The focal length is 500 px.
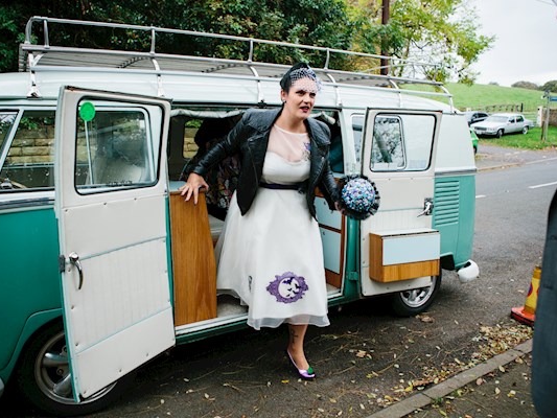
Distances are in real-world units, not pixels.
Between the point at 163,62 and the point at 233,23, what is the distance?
5892mm

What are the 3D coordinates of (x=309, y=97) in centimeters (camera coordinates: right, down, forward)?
(23, -80, 362)

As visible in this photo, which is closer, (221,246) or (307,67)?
(307,67)

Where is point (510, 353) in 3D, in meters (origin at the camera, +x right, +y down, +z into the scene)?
(2.06, 1.28, 4.47)

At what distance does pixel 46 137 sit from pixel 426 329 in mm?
3917

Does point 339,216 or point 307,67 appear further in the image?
point 339,216

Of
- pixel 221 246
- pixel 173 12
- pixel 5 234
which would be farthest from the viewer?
pixel 173 12

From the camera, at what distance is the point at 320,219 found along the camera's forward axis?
492 cm

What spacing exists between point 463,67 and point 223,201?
2133 centimetres

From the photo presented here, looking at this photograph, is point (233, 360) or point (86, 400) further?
point (233, 360)

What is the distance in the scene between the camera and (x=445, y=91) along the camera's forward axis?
18.5 ft

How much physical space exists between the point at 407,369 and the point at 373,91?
2.78 meters

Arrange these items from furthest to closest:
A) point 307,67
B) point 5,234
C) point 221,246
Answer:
point 221,246
point 307,67
point 5,234

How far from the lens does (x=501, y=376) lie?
411 centimetres

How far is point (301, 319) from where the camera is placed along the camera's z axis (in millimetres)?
3941

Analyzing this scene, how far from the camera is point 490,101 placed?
47.4 m

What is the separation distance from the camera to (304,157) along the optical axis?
150 inches

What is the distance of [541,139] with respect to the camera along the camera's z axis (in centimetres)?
2942

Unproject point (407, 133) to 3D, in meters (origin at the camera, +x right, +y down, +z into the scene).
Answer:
(1.24, -0.73, 4.85)

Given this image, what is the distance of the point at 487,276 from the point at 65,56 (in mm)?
5790

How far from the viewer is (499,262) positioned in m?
7.49

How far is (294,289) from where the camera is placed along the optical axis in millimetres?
3856

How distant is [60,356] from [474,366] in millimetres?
3289
